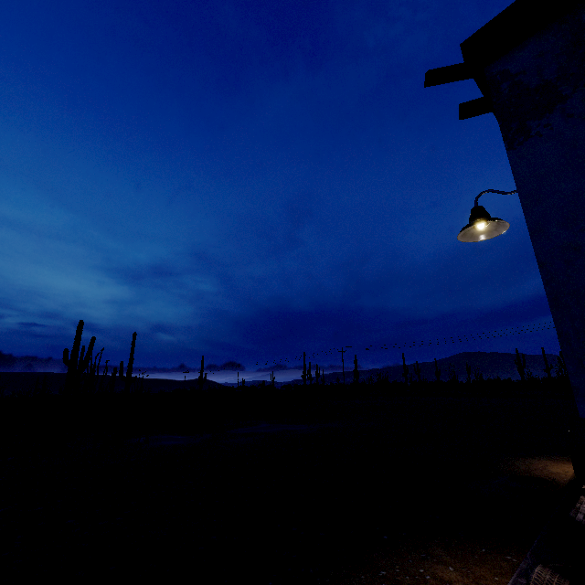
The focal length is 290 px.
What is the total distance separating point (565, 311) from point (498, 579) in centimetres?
312

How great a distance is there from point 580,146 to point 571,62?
558mm

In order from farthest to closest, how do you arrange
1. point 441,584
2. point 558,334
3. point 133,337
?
point 133,337
point 441,584
point 558,334

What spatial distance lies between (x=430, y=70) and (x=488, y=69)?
549 mm

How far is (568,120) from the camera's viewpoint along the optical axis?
1.69 metres

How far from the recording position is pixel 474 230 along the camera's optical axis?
10.3 ft

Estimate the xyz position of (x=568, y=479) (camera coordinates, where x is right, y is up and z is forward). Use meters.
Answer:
(5.45, -3.69, 5.78)

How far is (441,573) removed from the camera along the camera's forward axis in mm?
3002

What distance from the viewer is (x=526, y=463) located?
7.06 m

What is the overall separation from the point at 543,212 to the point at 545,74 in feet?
2.97

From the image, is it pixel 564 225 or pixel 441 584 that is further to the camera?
pixel 441 584

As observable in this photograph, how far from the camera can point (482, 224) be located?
3025mm

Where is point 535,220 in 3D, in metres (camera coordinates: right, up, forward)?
(1.43, 0.42, 1.72)

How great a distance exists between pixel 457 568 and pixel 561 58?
4548 millimetres

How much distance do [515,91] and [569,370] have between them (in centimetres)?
178

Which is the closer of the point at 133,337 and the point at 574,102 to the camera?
the point at 574,102

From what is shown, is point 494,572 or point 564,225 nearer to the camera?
point 564,225

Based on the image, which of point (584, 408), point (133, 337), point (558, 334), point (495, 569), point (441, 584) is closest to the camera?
point (584, 408)

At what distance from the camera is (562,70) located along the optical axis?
175cm

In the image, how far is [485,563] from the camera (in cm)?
319

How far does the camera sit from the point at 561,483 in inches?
221

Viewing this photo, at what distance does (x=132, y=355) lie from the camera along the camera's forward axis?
39.7m

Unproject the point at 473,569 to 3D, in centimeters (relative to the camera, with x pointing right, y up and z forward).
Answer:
(191, -291, 307)
